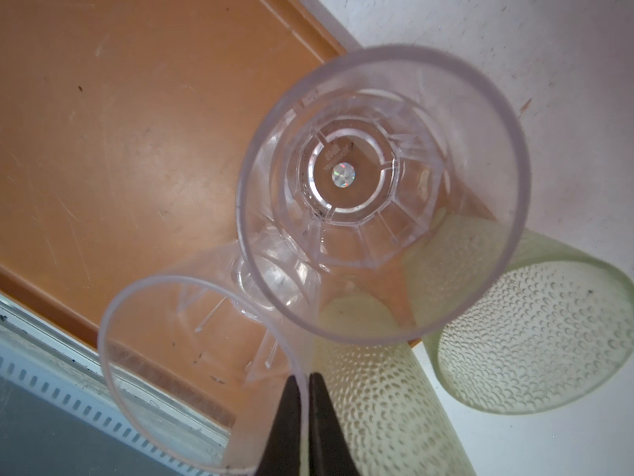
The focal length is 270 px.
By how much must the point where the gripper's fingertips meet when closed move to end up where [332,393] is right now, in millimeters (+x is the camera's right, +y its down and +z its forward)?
(13, 12, 21)

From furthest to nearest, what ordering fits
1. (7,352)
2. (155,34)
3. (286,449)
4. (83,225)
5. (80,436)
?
(80,436) > (7,352) > (83,225) > (155,34) > (286,449)

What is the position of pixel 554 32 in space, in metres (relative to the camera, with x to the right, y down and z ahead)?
(0.117, -0.095, 0.140)

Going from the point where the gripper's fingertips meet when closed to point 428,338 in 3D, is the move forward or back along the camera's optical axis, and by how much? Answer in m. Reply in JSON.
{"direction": "forward", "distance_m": 0.018}

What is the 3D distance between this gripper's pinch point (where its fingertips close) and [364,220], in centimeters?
10.2

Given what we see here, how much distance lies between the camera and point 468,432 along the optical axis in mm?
250

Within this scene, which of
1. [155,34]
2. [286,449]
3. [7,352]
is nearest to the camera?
[286,449]

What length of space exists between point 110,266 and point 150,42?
0.472 feet

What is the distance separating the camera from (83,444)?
10.64 inches

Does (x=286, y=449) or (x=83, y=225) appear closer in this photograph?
(x=286, y=449)

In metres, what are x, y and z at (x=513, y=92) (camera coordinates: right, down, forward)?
(0.104, -0.073, 0.149)

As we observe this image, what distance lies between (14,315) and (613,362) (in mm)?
385

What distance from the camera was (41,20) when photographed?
133 mm

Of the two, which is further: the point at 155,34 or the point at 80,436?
the point at 80,436

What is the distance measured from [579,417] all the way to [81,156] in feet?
1.38

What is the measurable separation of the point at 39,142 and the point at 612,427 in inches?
18.73

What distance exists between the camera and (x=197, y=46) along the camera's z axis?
139 mm

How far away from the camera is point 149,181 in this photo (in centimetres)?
16.5

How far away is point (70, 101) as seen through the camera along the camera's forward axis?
14.8 centimetres

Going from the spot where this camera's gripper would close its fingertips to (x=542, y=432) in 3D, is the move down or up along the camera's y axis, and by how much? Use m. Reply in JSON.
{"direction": "down", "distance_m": 0.109}

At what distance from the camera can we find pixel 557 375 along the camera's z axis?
0.12 meters

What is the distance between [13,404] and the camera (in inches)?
9.85

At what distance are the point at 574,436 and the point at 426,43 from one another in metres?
0.32

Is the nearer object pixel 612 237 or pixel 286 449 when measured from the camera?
pixel 286 449

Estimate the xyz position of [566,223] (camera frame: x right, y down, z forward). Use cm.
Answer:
(15.4, -0.9, 17.5)

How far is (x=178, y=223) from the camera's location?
0.575ft
